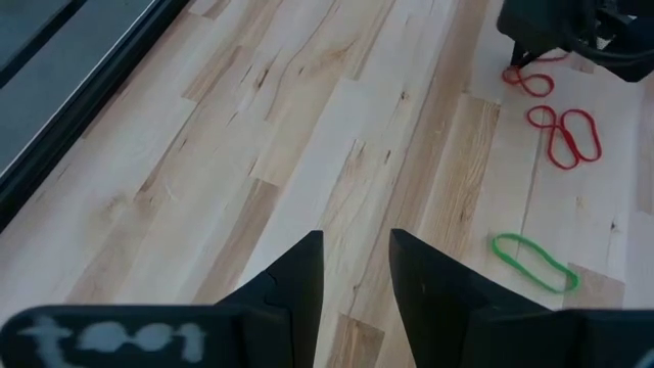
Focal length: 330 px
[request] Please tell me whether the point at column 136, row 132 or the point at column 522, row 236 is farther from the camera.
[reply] The point at column 136, row 132
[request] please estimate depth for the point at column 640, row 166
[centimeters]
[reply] Around 32.7 cm
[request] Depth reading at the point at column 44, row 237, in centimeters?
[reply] Around 30.5 cm
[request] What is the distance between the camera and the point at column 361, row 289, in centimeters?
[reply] Around 28.4 cm
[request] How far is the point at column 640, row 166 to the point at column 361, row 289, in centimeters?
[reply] Around 30.6 cm
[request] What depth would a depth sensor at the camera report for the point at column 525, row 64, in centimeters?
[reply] Around 37.8 cm
